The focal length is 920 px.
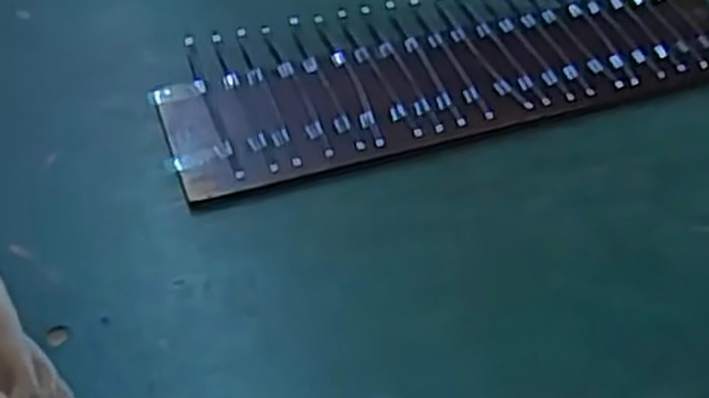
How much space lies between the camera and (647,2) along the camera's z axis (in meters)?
0.437

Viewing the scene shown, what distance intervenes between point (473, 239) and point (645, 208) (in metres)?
0.072

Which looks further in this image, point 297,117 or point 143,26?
point 143,26

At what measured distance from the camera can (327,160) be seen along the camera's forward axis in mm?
364

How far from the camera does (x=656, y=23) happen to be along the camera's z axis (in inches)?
16.74

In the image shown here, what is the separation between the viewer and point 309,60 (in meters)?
0.398

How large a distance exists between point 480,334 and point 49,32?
236mm

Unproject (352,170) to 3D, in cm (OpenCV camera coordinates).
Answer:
(-0.1, -1.1, 36.5)

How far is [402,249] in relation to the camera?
0.344 metres

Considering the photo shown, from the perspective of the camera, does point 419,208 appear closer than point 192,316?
No

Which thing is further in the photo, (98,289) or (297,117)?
(297,117)

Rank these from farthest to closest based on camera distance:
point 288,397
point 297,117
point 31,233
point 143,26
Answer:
point 143,26 → point 297,117 → point 31,233 → point 288,397

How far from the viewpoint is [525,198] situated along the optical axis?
0.361 m

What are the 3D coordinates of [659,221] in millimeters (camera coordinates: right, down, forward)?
(120, 9, 358)

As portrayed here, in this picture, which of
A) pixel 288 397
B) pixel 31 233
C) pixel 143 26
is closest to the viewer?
pixel 288 397

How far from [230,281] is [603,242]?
0.141m

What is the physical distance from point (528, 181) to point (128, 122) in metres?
0.163

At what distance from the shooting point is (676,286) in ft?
1.109

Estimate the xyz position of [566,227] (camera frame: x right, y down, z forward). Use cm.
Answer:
(8.2, 1.1, 35.3)

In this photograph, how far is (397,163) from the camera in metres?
0.369

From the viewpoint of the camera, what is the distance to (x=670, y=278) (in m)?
0.340

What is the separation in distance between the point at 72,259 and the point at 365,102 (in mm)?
132
